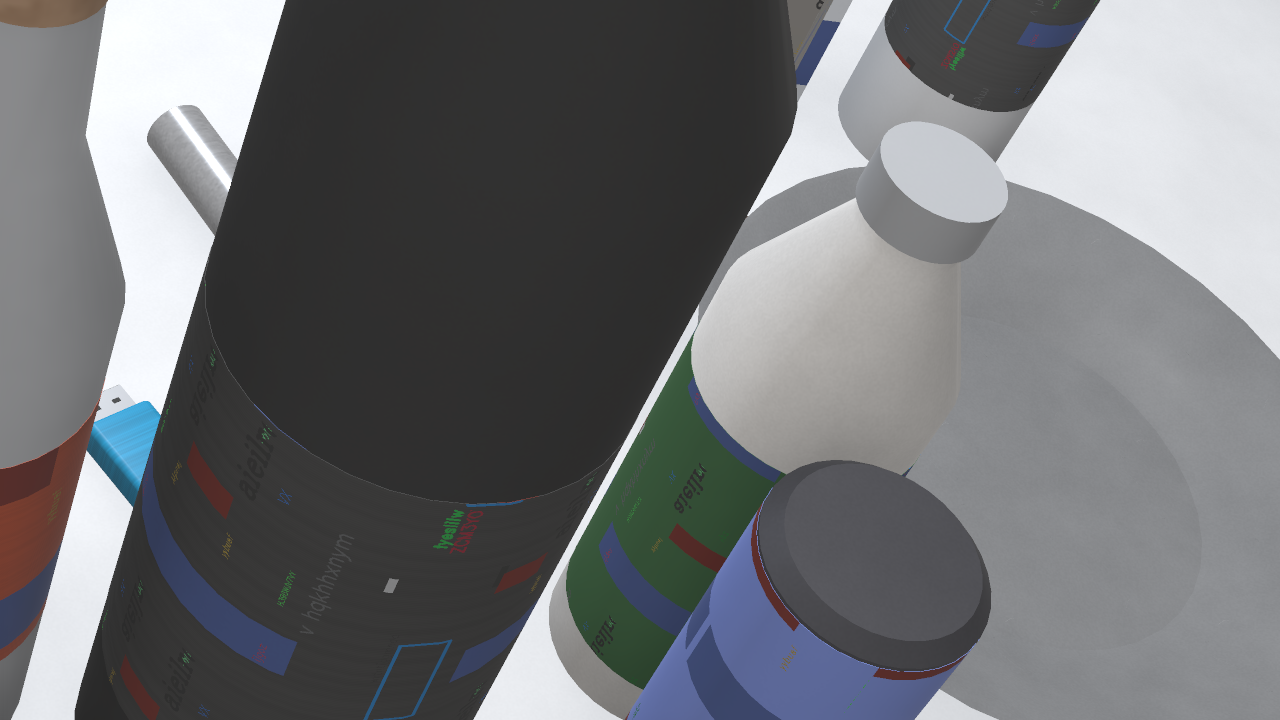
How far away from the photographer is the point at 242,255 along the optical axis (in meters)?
0.383

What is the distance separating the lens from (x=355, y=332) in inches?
14.45

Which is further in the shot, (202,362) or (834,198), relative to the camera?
(834,198)

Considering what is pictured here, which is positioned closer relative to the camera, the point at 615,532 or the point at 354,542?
the point at 354,542

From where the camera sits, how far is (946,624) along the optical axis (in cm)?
44.5

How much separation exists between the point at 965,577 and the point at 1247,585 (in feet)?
0.815

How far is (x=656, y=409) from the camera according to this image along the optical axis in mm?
527

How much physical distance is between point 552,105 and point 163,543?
153mm

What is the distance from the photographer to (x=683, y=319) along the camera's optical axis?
0.386 metres

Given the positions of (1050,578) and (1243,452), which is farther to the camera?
(1243,452)

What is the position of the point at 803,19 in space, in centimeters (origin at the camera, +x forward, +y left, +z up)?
(52.4, -3.9, 8.2)

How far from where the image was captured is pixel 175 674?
45.1 centimetres

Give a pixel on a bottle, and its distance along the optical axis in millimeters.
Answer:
[781,396], 482 millimeters

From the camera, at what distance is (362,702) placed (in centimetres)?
44.1

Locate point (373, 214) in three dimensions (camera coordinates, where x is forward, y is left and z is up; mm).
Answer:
(350, 43, 23)

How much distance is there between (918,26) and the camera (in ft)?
2.381

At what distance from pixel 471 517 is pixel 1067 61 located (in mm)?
509

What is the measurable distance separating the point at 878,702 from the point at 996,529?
0.717ft
